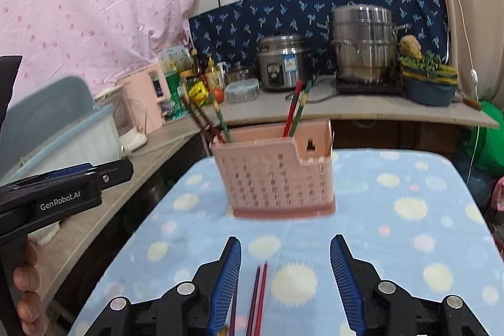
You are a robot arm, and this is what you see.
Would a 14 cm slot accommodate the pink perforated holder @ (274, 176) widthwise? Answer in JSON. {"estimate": false}
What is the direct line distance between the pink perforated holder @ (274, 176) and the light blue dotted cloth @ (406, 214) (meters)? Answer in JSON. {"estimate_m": 0.230}
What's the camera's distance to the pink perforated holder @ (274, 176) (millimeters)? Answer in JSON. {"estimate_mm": 364}
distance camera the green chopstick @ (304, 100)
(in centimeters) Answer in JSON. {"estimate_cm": 35.9}
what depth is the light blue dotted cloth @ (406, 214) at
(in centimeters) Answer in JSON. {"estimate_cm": 36.4}
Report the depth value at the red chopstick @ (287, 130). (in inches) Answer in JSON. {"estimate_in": 14.8}
